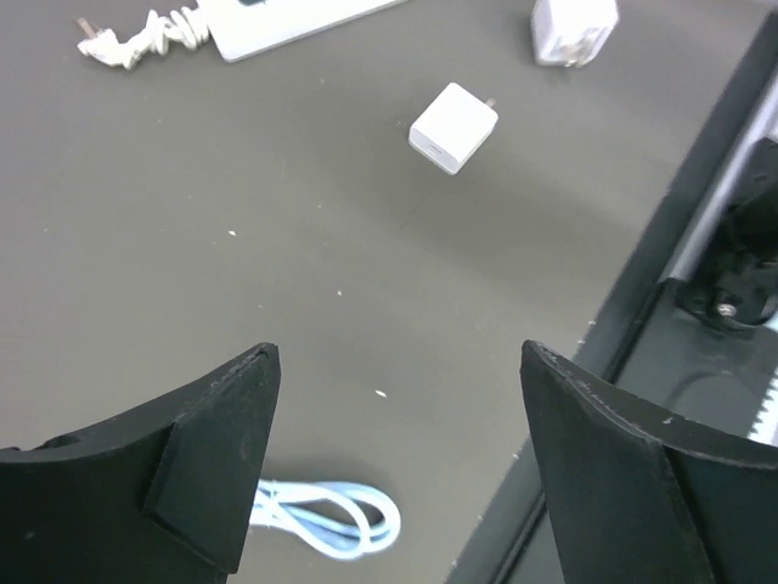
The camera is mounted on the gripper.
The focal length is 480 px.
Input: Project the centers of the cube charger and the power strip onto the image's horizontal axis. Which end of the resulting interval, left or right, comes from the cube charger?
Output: right
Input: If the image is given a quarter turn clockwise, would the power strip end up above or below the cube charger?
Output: above
